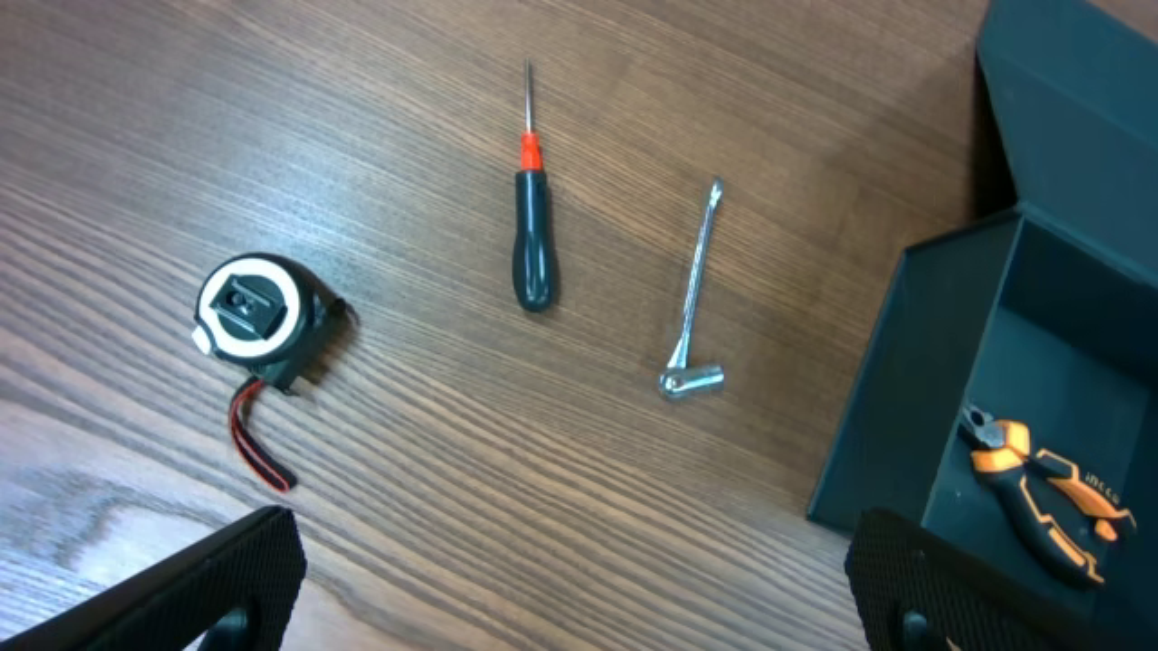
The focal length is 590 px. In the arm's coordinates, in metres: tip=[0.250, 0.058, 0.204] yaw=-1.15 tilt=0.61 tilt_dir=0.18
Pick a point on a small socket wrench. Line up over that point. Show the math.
Small socket wrench: pixel (684, 380)
Spot straight below the gripper: (509, 445)
Error right in the image ≈ 0.093 m
Error up in the image ≈ 0.035 m
Image right, in the arm's axes = (cos(yaw), sin(yaw)) = (cos(-1.15), sin(-1.15)) = (0.408, -0.913)
Image up, in the arm's axes = (-sin(yaw), cos(yaw)) = (0.913, 0.408)
Move = error right · image right + error up · image up = 0.093 · (0.408, -0.913) + 0.035 · (0.913, 0.408) = (0.070, -0.071) m
Goal = tip + move = (0.250, 0.058) + (0.070, -0.071) = (0.320, -0.013) m
Distance to move = √(0.070² + (-0.071)²) = 0.100 m
Lined up to begin with (within 0.02 m)? 0.100 ≥ 0.02, so no
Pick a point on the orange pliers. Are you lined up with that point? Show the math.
Orange pliers: pixel (1003, 454)
Spot straight below the gripper: (509, 445)
Error right in the image ≈ 0.284 m
Error up in the image ≈ -0.007 m
Image right, in the arm's axes = (cos(yaw), sin(yaw)) = (cos(-1.15), sin(-1.15)) = (0.408, -0.913)
Image up, in the arm's axes = (-sin(yaw), cos(yaw)) = (0.913, 0.408)
Move = error right · image right + error up · image up = 0.284 · (0.408, -0.913) + (-0.007) · (0.913, 0.408) = (0.109, -0.262) m
Goal = tip + move = (0.250, 0.058) + (0.109, -0.262) = (0.359, -0.204) m
Distance to move = √(0.109² + (-0.262)²) = 0.284 m
Lined up (within 0.02 m)? 0.284 ≥ 0.02, so no
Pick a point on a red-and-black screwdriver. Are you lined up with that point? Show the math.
Red-and-black screwdriver: pixel (532, 270)
Spot straight below the gripper: (509, 445)
Error right in the image ≈ 0.009 m
Error up in the image ≈ 0.090 m
Image right, in the arm's axes = (cos(yaw), sin(yaw)) = (cos(-1.15), sin(-1.15)) = (0.408, -0.913)
Image up, in the arm's axes = (-sin(yaw), cos(yaw)) = (0.913, 0.408)
Move = error right · image right + error up · image up = 0.009 · (0.408, -0.913) + 0.090 · (0.913, 0.408) = (0.086, 0.029) m
Goal = tip + move = (0.250, 0.058) + (0.086, 0.029) = (0.336, 0.087) m
Distance to move = √(0.086² + 0.029²) = 0.091 m
Lined up (within 0.02 m)? 0.091 ≥ 0.02, so no
